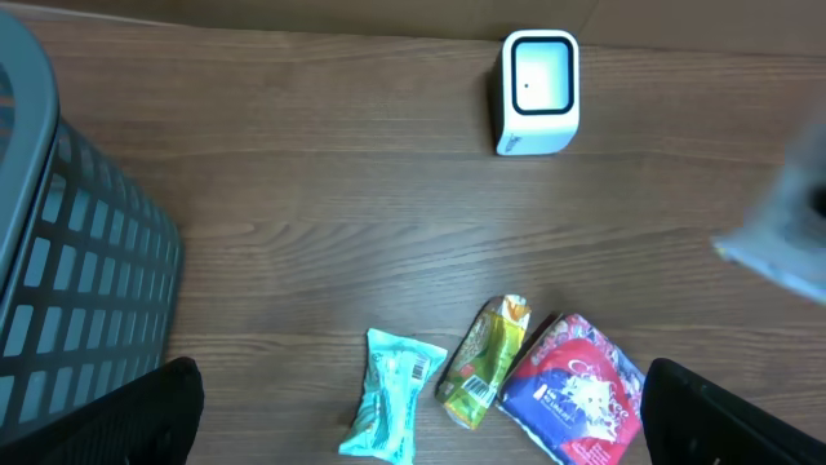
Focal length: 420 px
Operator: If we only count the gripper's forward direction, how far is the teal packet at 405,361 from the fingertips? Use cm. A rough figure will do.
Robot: 26
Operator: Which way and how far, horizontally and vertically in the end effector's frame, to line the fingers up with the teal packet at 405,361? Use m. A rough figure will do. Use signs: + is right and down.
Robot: (-0.01, 0.23)
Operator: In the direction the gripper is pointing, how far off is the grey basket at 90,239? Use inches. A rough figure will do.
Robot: 7
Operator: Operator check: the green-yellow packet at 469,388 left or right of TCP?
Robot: right
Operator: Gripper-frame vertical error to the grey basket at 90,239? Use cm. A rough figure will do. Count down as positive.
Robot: 5
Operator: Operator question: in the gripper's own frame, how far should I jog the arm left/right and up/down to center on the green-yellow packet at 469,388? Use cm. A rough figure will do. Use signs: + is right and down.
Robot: (5, 24)
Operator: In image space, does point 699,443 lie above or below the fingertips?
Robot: below
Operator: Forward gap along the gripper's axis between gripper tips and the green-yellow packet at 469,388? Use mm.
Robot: 227
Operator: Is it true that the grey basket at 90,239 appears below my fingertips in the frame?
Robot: no
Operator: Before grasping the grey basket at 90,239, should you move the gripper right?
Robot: no
